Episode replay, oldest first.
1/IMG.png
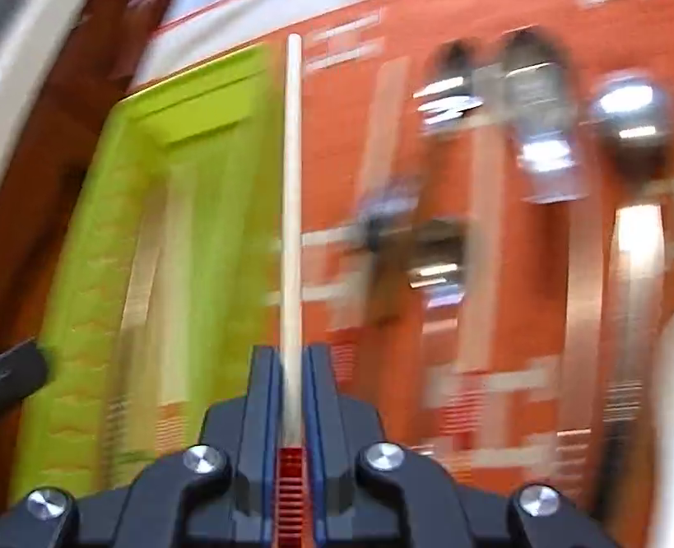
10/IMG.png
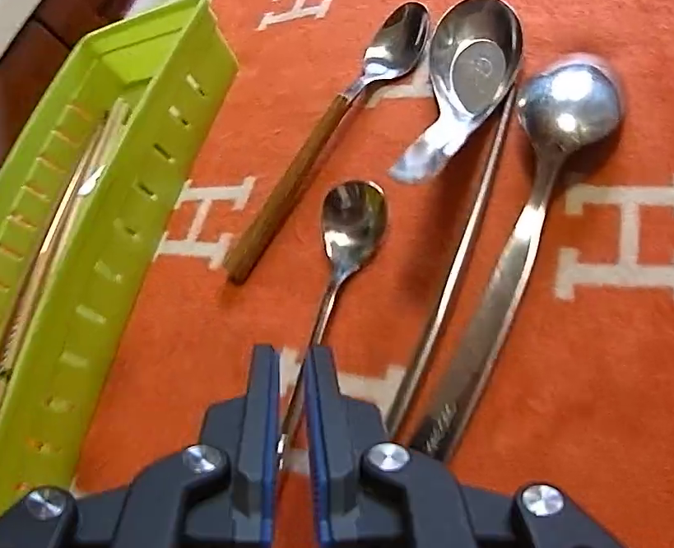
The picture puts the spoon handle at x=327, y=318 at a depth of 172 millimeters.
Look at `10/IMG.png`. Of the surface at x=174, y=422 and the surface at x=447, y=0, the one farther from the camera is the surface at x=447, y=0.
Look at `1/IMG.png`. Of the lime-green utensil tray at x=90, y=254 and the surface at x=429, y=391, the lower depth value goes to the surface at x=429, y=391.
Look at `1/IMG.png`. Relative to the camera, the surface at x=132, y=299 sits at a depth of 277 millimeters.
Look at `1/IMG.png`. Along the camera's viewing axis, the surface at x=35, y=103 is 385 millimeters out.
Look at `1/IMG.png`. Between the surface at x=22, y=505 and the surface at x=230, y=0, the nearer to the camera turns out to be the surface at x=22, y=505.
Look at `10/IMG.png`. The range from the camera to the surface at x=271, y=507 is 74 millimeters.
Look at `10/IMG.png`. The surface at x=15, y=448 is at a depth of 160 millimeters.
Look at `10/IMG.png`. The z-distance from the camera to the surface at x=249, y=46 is 264 millimeters.
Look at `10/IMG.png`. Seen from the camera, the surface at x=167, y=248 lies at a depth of 221 millimeters.
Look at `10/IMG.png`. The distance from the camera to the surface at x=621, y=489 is 113 millimeters.
